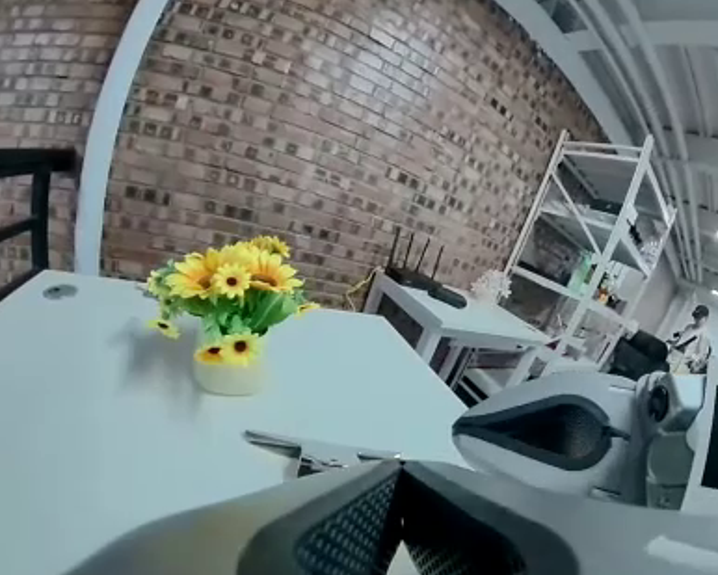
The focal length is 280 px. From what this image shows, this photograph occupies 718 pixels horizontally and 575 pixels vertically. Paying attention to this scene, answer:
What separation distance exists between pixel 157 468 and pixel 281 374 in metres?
0.206

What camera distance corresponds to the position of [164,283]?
327 millimetres

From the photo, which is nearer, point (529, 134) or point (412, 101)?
point (412, 101)

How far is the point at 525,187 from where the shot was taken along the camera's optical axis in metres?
1.556

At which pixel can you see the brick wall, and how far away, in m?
(270, 97), 0.996 m

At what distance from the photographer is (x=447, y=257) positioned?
154.7 cm

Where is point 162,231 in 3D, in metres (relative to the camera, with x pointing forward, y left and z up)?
(1.027, 0.775, 0.235)

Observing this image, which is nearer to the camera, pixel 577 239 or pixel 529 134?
pixel 529 134

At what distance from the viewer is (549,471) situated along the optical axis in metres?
0.102

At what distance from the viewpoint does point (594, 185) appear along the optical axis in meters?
1.646

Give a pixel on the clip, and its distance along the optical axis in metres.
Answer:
(319, 451), 0.276 metres

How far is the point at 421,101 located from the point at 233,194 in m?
0.912

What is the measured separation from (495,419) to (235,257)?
0.986 feet

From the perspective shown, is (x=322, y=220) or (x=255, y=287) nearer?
(x=255, y=287)

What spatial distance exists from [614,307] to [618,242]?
0.611 metres

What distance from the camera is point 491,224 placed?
1570 mm

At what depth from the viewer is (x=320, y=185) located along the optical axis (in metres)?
1.188

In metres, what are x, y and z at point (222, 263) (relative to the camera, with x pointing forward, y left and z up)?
(0.309, 0.154, 0.029)

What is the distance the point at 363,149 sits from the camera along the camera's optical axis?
46.81 inches
